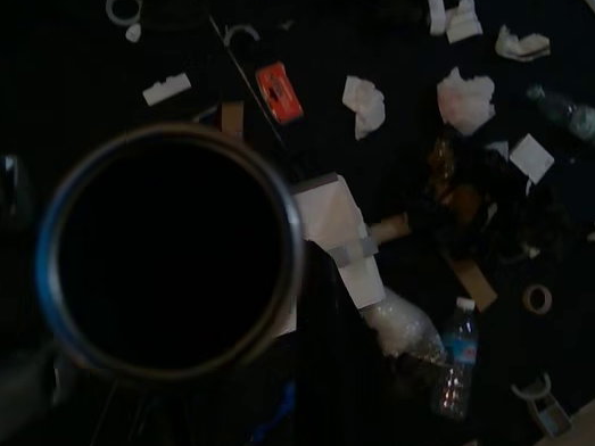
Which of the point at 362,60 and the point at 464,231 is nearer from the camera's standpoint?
the point at 464,231

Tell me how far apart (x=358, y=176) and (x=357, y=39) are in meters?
0.209

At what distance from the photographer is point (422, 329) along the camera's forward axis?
1.926ft

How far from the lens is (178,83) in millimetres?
641

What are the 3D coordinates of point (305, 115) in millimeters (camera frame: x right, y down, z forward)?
(12, -154, 652)

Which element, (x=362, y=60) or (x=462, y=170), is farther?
(x=362, y=60)

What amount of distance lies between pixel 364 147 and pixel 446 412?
373 mm

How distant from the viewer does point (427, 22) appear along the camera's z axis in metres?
0.673

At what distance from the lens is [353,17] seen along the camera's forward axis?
0.671 meters

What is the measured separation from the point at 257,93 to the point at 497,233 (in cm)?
37.8

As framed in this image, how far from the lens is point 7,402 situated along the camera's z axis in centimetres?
32.2

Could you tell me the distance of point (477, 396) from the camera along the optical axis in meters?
0.636

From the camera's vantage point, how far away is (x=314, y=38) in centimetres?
66.2

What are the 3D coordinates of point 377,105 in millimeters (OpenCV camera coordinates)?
(116, -170, 654)

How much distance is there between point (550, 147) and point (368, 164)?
28.8cm

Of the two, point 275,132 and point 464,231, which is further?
point 275,132

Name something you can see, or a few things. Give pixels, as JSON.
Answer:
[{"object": "metal tube", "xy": [172, 263]}]

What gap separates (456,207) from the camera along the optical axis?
60.2 cm
